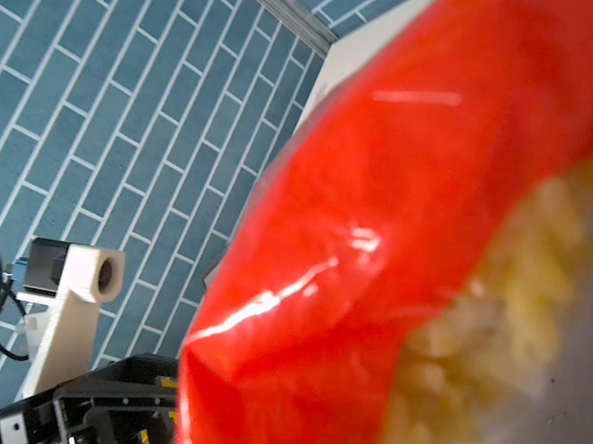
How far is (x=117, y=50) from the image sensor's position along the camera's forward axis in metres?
0.610

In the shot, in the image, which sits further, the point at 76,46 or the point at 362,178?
the point at 76,46

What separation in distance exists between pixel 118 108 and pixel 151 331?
34.7cm

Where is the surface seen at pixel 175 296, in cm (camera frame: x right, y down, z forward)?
(-21.1, 12.5, 67.8)

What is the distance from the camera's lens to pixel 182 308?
685 mm

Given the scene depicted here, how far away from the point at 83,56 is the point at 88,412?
1.858ft

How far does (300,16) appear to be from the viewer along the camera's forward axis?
0.737 m

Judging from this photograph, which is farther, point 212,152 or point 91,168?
point 212,152

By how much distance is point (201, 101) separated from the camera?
680mm

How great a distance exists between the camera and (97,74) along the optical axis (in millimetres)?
599

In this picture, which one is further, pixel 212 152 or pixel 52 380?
pixel 212 152

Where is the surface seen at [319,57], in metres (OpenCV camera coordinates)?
(0.044, -0.298, 0.786)

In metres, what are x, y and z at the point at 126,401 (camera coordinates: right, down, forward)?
(-0.081, 0.081, 0.182)

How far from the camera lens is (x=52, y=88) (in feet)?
1.870

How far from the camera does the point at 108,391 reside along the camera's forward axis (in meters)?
0.178

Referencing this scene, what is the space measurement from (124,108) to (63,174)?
0.134 meters

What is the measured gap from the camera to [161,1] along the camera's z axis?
0.638 metres

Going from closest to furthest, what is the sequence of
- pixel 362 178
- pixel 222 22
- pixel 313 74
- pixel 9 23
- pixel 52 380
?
pixel 362 178 → pixel 52 380 → pixel 9 23 → pixel 222 22 → pixel 313 74

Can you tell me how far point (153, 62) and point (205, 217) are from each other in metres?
0.252

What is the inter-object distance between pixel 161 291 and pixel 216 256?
0.110 meters

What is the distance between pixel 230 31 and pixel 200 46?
0.063m

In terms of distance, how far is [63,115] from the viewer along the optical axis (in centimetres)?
57.9

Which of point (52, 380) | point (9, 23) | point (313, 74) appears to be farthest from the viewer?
point (313, 74)
